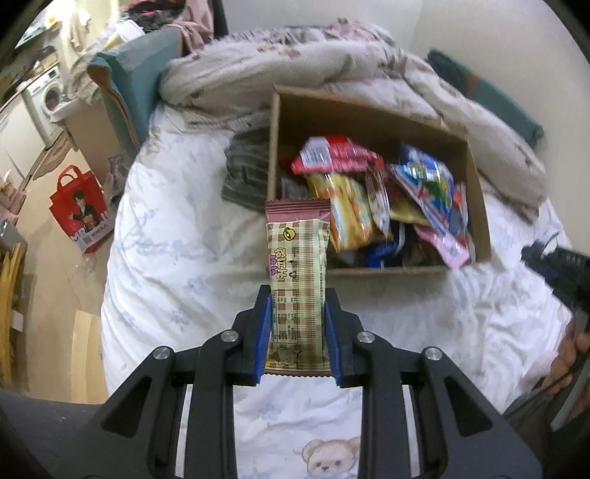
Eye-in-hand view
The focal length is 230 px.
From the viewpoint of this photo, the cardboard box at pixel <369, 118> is 24.0 centimetres away.
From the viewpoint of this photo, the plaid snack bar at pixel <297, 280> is 11.5 centimetres away.
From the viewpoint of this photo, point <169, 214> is 29.1 centimetres away.
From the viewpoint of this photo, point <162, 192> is 31.1 centimetres away.
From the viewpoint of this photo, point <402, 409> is 4.3 centimetres away.
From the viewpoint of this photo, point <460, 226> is 24.0 centimetres away.
